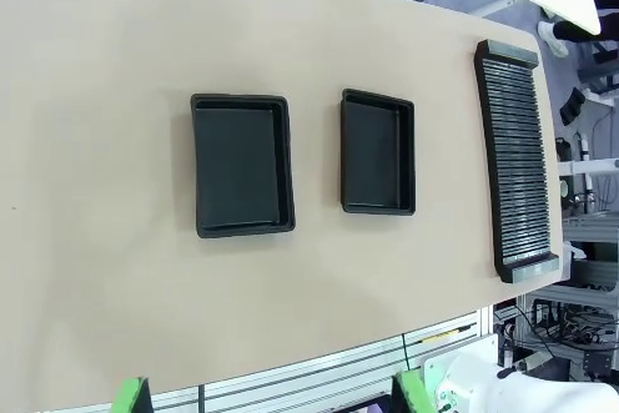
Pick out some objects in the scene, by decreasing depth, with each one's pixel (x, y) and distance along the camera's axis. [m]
- black plastic tray: [377, 132], 0.702 m
- black plastic tray: [243, 181], 0.622 m

